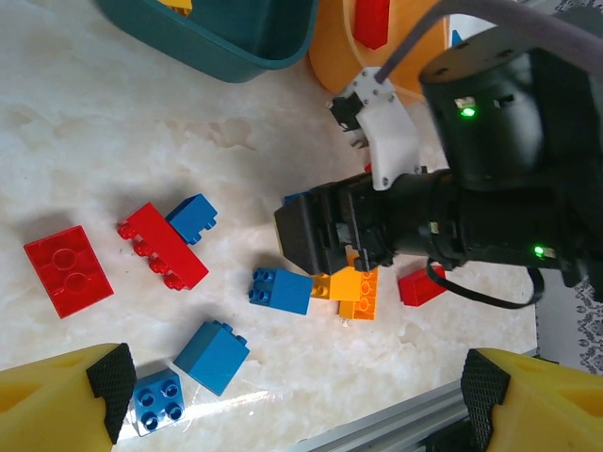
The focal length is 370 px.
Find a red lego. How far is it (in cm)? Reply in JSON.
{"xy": [63, 259], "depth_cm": 21.9}
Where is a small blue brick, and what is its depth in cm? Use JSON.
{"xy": [212, 357], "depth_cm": 26.0}
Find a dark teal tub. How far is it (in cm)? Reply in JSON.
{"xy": [236, 28], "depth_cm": 32.0}
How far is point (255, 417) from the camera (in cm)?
31.2
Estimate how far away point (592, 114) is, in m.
0.141
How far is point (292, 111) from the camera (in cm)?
35.7
